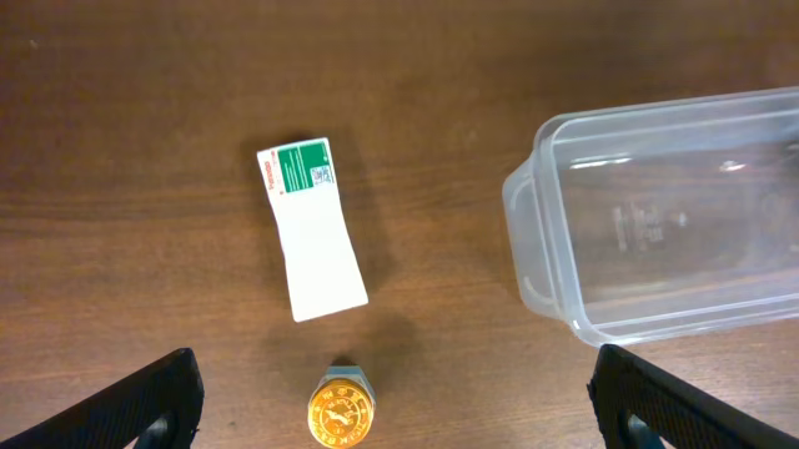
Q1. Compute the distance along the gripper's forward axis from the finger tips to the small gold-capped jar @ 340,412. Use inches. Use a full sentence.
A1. Along the gripper's pointing direction, the small gold-capped jar @ 340,412 lies ahead of the fingertips by 3.8 inches.

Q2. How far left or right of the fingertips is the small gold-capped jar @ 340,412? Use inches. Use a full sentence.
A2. The side offset from the fingertips to the small gold-capped jar @ 340,412 works out to 1.4 inches left.

